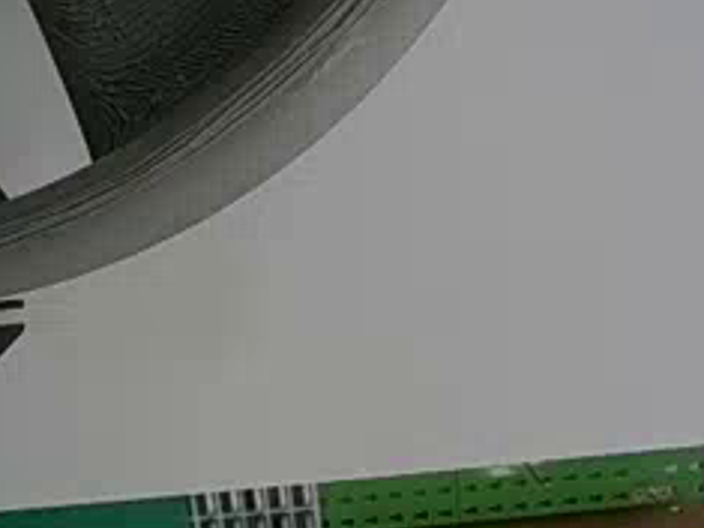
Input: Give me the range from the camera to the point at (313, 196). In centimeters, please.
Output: The point at (313, 196) lies at roughly 31 cm from the camera.
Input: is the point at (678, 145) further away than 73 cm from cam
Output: No.
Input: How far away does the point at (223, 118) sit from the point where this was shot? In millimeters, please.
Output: The distance from the camera to the point at (223, 118) is 96 mm.
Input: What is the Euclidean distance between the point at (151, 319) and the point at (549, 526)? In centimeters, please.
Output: Taking depth into account, the point at (151, 319) and the point at (549, 526) are 122 cm apart.
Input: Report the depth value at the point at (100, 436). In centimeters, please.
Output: The point at (100, 436) appears at a camera distance of 32 cm.
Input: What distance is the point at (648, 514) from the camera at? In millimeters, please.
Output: The point at (648, 514) sits 1334 mm from the camera.
